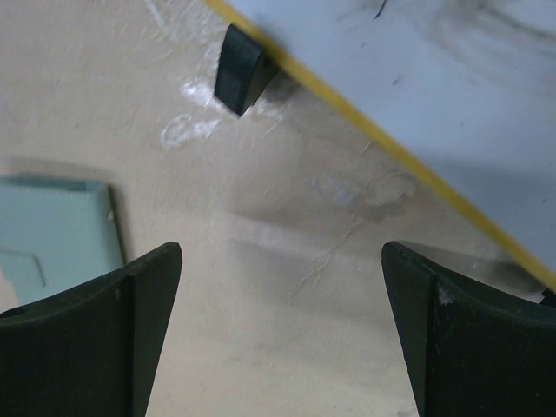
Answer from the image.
[request] How far back from the lens is the surface at (492, 81)? No need to be exact.
[reply] Roughly 12 cm.
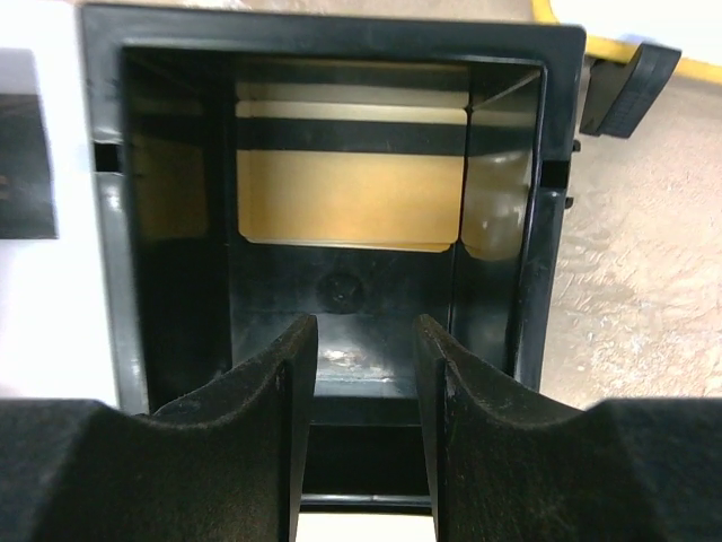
[request] How far back from the lens is the surface at (241, 315)? No need to be exact.
[reply] Roughly 19 cm.
